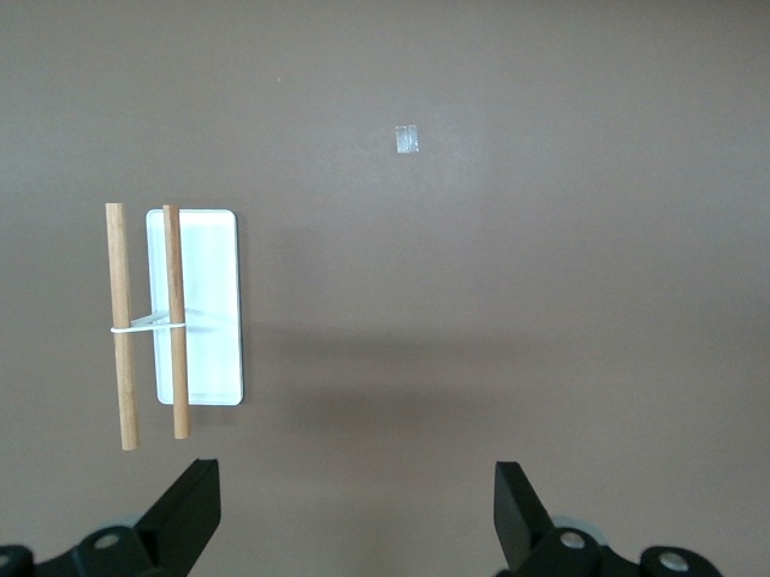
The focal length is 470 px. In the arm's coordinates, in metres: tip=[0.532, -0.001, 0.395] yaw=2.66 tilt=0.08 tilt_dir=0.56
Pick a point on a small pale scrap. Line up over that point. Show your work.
Small pale scrap: pixel (408, 140)
Spot straight below the gripper: (393, 293)
Error right in the picture ~ 0.020 m
Error up in the picture ~ 0.178 m
Picture right, in the arm's axes = (cos(yaw), sin(yaw)) = (cos(2.66), sin(2.66)) = (-0.886, 0.463)
Picture up, in the arm's axes = (-sin(yaw), cos(yaw)) = (-0.463, -0.886)
Move = error right * picture right + error up * picture up = 0.020 * (-0.886, 0.463) + 0.178 * (-0.463, -0.886) = (-0.100, -0.148) m
Goal = tip + move = (0.532, -0.001) + (-0.100, -0.148) = (0.432, -0.149) m
Distance to move = sqrt((-0.100)**2 + (-0.148)**2) = 0.179 m
Lined up before the move (within 0.02 m)? 0.179 >= 0.02, so no
